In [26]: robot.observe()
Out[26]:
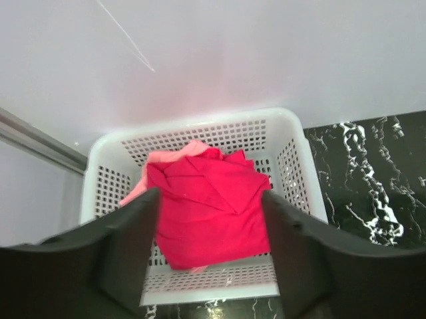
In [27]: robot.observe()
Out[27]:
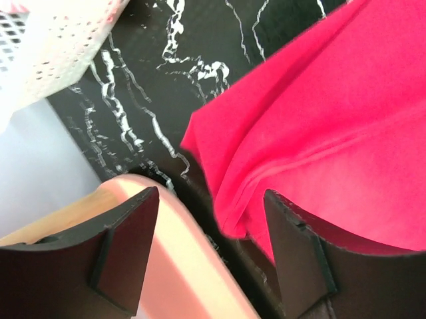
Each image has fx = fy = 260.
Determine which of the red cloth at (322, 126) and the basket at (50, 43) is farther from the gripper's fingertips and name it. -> The basket
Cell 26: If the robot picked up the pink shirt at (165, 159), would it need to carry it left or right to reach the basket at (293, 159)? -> Right
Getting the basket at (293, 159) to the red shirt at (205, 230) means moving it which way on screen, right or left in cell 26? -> Left
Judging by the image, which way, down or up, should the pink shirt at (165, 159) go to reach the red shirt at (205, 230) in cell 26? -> Down
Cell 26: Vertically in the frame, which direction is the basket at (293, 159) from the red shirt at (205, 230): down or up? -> Up
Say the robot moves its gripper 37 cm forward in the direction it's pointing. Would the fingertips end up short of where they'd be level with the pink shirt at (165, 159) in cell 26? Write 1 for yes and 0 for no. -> 0
